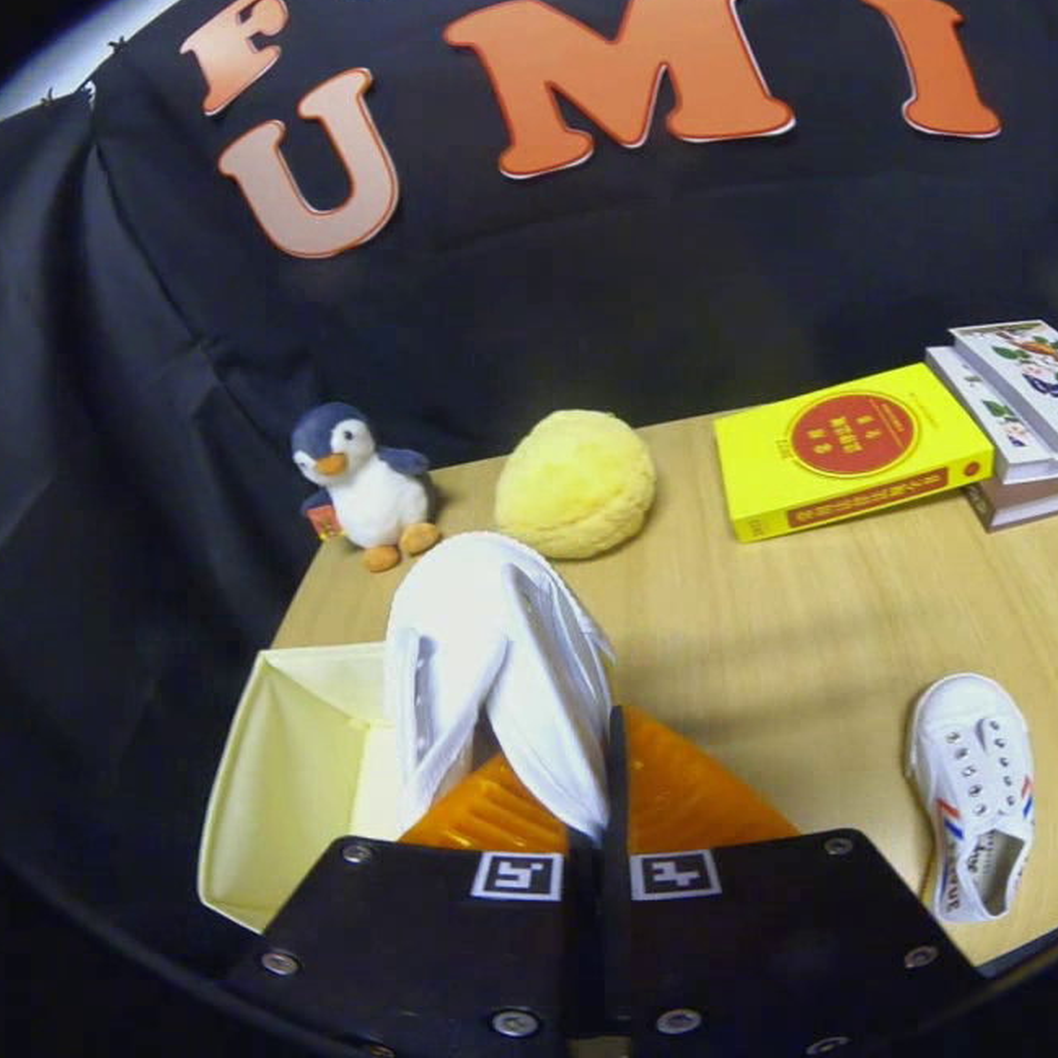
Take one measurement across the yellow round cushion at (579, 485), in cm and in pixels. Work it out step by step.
Physical size: about 14.8 cm
Endpoints: (514, 449), (643, 521)
Size in pixels = sqrt((643 - 514)^2 + (521 - 449)^2) = 148 px
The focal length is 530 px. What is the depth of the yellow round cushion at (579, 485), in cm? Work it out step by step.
Distance from the camera = focal length * physical size / size in pixels = 530 * 14.8 / 148 = 53.0 cm
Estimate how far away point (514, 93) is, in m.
0.443
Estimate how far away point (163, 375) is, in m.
0.688
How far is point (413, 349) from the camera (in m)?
0.745
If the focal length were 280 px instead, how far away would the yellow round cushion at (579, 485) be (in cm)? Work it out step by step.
Distance from the camera = focal length * physical size / size in pixels = 280 * 14.8 / 148 = 28.0 cm
